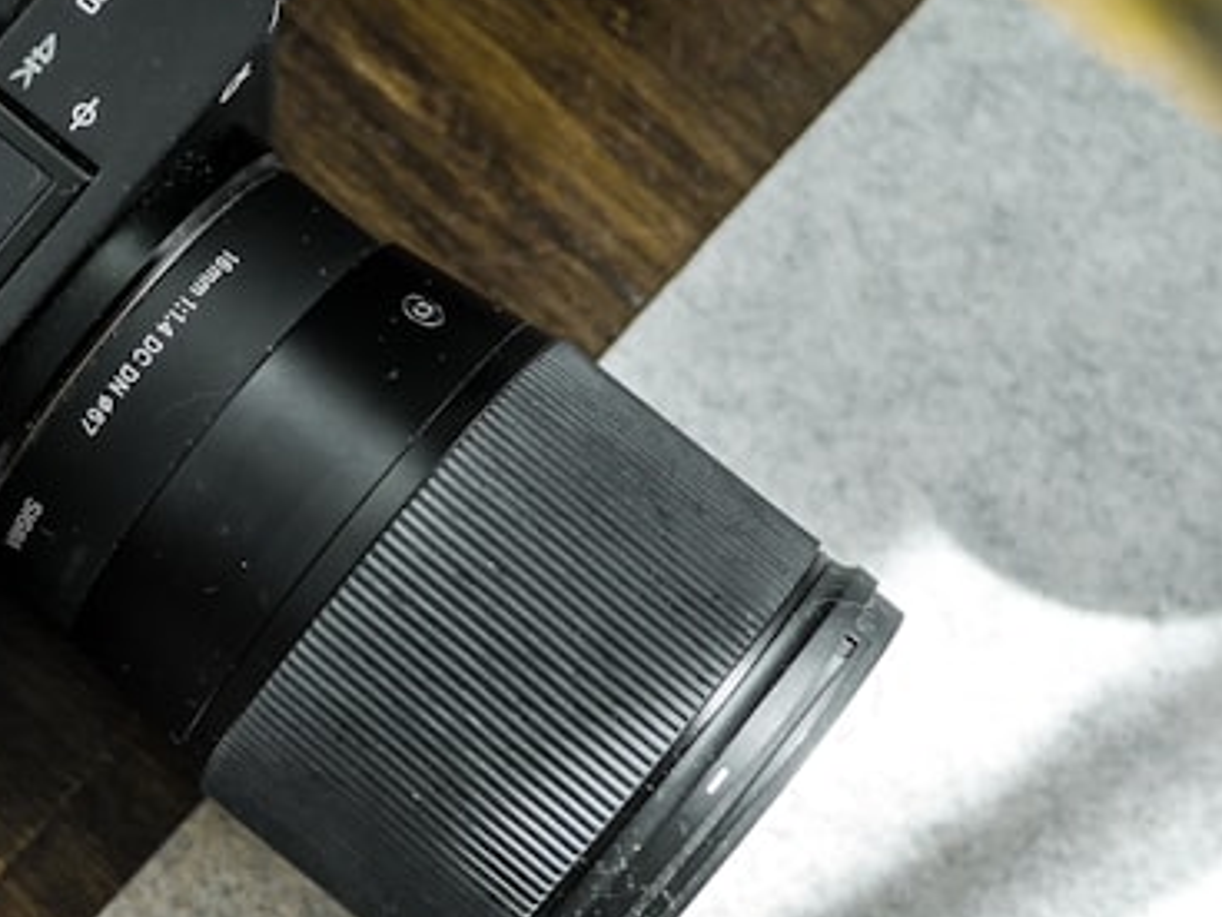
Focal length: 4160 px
> What distance separates the black mirrorless camera at pixel x=174, y=483 from the camera, in inches?
Approximately 18.9 in.
> Could you tell me how far apart the black mirrorless camera at pixel x=174, y=483 and the camera lens at pixel x=426, y=596 really are, in inches?
~1.3 in
> Looking at this photo, what's the depth of the camera lens at pixel x=426, y=596, in inches?
Depth: 18.8 in.
> Can you tell how far the spot at pixel x=1060, y=400 is from the camera, in inches?
21.5 in.
> What's the distance from my viewpoint to the ribbed focus ring at pixel x=506, y=666, in inches?
Depth: 18.9 in.
> Estimate the camera's range to the spot at pixel x=835, y=124. Give it in inches.
About 21.6 in from the camera.
